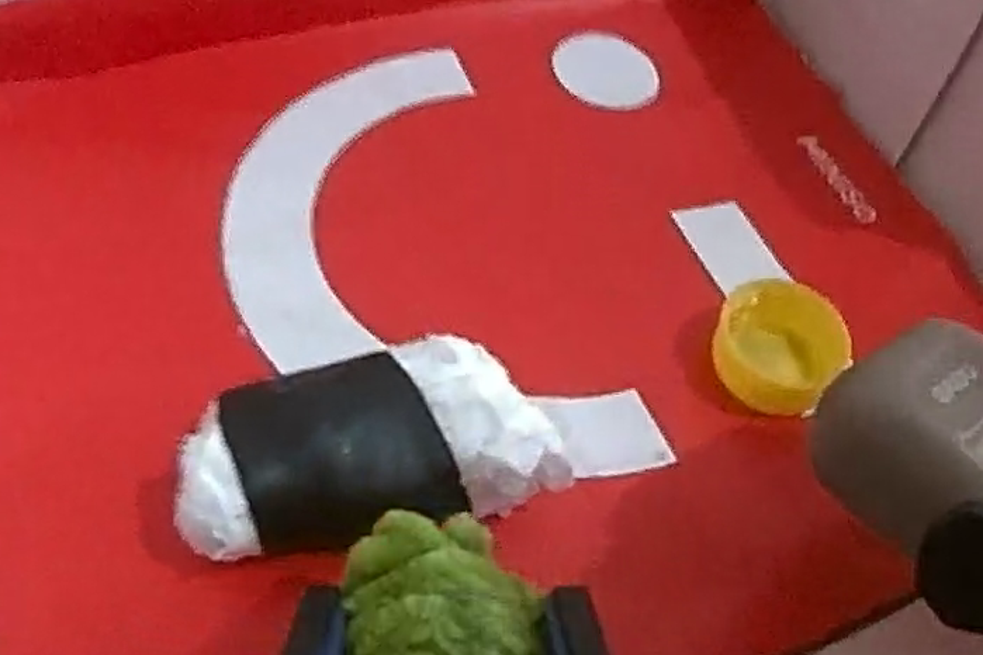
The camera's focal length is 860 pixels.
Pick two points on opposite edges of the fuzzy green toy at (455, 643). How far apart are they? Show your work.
Real size ≈ 2.4 cm
Edge pixels: (346, 643), (537, 643)
Size in pixels = 537 − 346 = 191 px
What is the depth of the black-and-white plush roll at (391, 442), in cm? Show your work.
Real size ≈ 6.3 cm
Edge pixels: (177, 490), (542, 409)
Size in pixels = √((542 − 177)² + (490 − 409)²) = 374 px
Distance from the camera = focal length × real size / size in pixels = 860 × 6.3 / 374 = 14.5 cm
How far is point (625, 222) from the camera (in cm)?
20.4
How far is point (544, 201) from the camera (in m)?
0.204
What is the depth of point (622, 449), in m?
0.166
